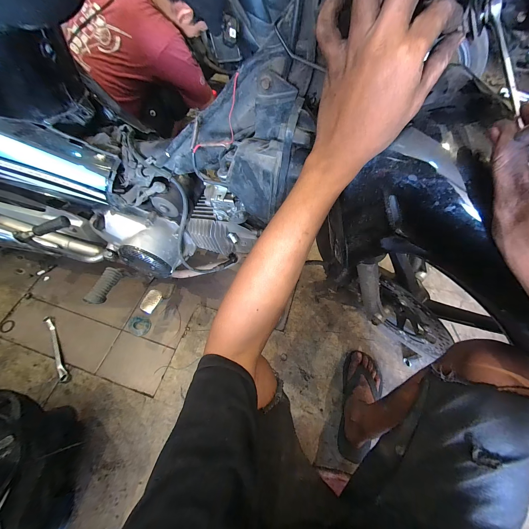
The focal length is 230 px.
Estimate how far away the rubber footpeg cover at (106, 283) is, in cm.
52.7
